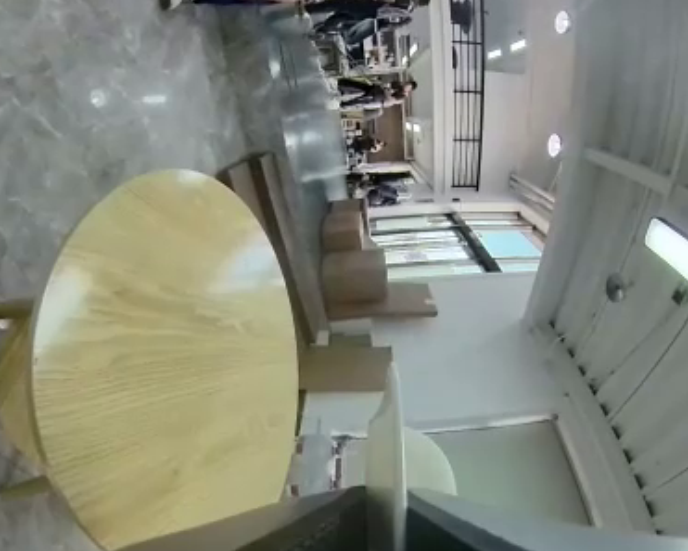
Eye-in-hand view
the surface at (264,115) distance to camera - 7.0 ft
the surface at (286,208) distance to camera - 7.9 ft
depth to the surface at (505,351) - 8.5 ft
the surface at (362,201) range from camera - 13.1 ft
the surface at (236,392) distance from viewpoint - 1.3 ft
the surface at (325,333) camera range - 10.1 ft
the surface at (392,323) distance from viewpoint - 10.4 ft
